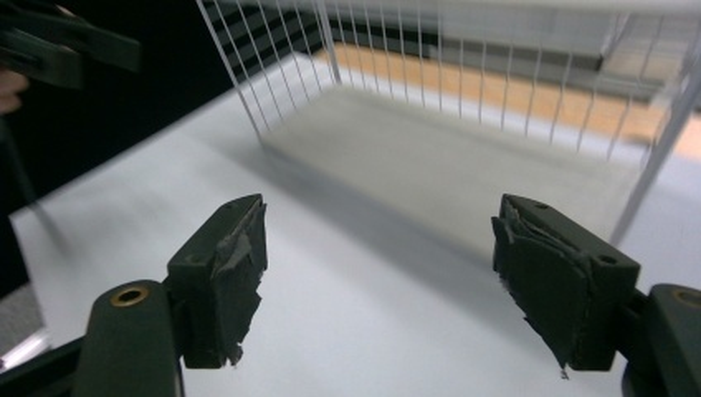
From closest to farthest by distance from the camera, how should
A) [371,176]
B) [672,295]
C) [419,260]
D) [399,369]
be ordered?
1. [672,295]
2. [399,369]
3. [419,260]
4. [371,176]

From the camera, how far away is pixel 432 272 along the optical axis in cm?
29.8

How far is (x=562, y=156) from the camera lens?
0.337 meters

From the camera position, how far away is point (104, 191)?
1.561 ft

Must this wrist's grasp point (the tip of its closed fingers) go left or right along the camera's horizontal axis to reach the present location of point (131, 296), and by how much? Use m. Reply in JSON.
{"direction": "left", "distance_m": 0.048}

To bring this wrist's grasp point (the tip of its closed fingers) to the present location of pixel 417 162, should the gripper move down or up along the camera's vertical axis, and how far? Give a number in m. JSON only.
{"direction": "up", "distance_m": 0.043}

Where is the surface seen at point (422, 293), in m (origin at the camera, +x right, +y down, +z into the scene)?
(0.058, 0.076, 0.287)

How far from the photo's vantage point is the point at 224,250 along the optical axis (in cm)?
7.1

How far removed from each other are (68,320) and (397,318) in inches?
12.16

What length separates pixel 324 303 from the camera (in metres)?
0.298

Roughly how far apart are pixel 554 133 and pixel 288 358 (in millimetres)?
334

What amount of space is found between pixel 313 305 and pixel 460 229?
0.139 m

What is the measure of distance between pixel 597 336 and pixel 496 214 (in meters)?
0.251

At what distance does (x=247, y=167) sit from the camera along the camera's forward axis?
1.474 ft

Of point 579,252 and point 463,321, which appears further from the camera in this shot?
point 463,321

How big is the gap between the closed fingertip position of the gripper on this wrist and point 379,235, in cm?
22.6

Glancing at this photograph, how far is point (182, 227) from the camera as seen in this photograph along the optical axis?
0.397 m

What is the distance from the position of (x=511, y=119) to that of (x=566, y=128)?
0.177 ft

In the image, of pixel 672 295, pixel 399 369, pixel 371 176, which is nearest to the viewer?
pixel 672 295

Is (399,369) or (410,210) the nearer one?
(399,369)

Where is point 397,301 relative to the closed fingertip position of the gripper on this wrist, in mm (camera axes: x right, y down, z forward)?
(29, 76, 173)

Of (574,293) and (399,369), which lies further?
(399,369)

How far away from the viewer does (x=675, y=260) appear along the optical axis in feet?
0.864

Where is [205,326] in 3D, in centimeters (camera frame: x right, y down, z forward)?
(-2.7, 2.4, 6.7)

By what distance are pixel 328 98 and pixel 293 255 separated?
0.254 metres

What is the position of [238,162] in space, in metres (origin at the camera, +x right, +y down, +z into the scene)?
(-0.142, -0.045, 0.460)

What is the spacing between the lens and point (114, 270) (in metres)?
0.371
